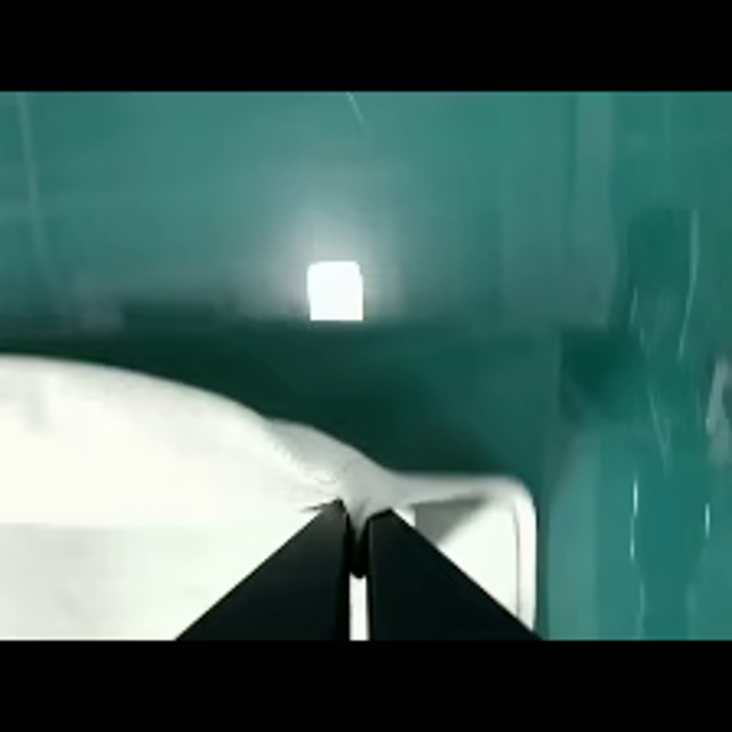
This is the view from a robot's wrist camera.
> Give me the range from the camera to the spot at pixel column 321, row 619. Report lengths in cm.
10.9 cm
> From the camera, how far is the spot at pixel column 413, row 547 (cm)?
13.8 cm
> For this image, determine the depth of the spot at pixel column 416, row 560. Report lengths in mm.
132 mm
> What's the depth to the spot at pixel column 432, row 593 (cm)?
11.9 cm
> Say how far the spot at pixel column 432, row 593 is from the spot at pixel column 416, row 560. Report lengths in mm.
14 mm
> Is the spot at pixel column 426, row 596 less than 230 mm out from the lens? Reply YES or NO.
YES
